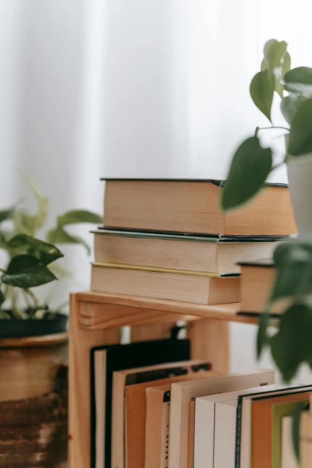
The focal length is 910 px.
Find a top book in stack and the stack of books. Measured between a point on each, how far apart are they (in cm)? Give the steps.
Top book in stack: pixel (195, 207), depth: about 103.4 cm
Stack of books: pixel (182, 238), depth: about 103.2 cm
Offset in the image plane: about 3.8 cm
Depth offset = 103.4 - 103.2 = 0.2 cm
Total distance = sqrt(offset in the image plane^2 + depth offset^2) = sqrt(3.8^2 + 0.2^2) = 3.8 cm
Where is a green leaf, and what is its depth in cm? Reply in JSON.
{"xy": [246, 173], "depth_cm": 86.1}
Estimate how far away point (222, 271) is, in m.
1.011
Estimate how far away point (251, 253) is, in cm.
104.5
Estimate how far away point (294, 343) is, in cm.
80.5
